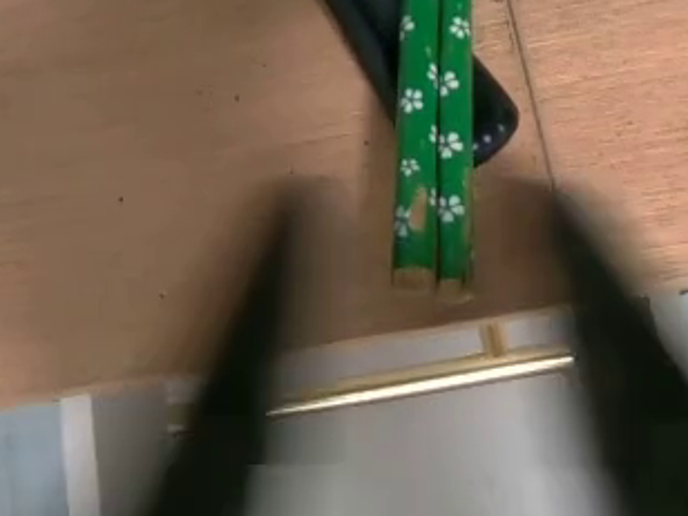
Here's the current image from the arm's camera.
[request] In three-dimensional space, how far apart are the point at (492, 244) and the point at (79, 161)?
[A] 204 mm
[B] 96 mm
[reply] B
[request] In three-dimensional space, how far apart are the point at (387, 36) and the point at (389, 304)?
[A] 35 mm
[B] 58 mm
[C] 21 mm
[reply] B
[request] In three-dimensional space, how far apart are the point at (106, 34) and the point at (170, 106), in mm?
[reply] 24 mm.
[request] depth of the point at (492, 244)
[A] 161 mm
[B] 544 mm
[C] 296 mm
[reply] A
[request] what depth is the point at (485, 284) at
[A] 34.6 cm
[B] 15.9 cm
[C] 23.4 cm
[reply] B
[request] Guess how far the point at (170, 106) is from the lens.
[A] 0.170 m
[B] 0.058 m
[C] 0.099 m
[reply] A
